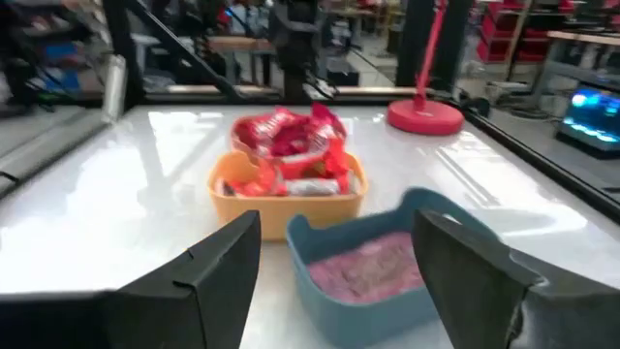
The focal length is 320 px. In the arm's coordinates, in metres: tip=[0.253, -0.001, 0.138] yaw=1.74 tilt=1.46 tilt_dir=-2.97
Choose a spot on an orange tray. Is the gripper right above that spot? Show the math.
Orange tray: at (327, 211)
Spot straight below the gripper: below the image
Error right in the image ≈ 0.008 m
Error up in the image ≈ 0.153 m
Image right, in the arm's axes = (cos(yaw), sin(yaw)) = (cos(1.74), sin(1.74)) = (-0.168, 0.986)
Image up, in the arm's axes = (-sin(yaw), cos(yaw)) = (-0.986, -0.168)
Move = error right × image right + error up × image up = 0.008 × (-0.168, 0.986) + 0.153 × (-0.986, -0.168) = (-0.152, -0.018) m
New position = tip + move = (0.253, -0.001) + (-0.152, -0.018) = (0.101, -0.019) m
Distance to move = √((-0.152)² + (-0.018)²) = 0.153 m
Lined up (within 0.02 m)? 0.153 ≥ 0.02, so no
